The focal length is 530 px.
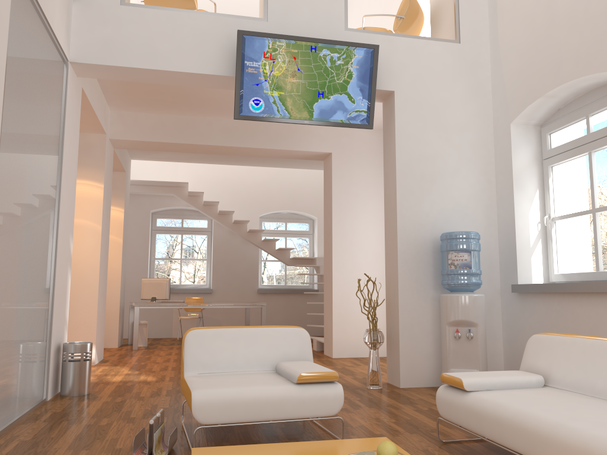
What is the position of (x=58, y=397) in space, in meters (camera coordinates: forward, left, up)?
(4.57, 2.13, -1.48)

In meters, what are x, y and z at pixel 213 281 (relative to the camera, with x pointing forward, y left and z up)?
(11.10, 1.91, -1.15)

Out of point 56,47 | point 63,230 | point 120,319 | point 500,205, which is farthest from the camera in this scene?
point 120,319

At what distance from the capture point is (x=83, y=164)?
270 inches

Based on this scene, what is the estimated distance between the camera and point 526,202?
5.27 m

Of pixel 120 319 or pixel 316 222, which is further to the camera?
pixel 316 222

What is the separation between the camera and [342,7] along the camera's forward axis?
5440mm

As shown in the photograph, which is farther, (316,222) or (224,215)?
(316,222)

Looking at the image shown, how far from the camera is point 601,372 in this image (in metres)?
2.75

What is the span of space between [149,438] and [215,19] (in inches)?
154

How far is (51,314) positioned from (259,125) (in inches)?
163

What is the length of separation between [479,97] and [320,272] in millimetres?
5282

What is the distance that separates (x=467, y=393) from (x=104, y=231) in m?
5.48

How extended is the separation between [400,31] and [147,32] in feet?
8.49

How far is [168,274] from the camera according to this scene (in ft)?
42.5

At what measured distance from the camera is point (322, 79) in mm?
5110

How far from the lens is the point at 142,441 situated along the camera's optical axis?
302 centimetres

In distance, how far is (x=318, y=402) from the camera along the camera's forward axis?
3134 millimetres

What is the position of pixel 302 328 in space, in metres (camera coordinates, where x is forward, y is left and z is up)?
(3.87, 0.01, -0.74)

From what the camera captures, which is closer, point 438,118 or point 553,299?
point 553,299

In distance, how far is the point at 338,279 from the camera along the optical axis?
7.60 metres

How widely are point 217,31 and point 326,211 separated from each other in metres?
3.54

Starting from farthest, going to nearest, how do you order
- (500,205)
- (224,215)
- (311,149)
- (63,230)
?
(224,215) > (311,149) > (500,205) > (63,230)
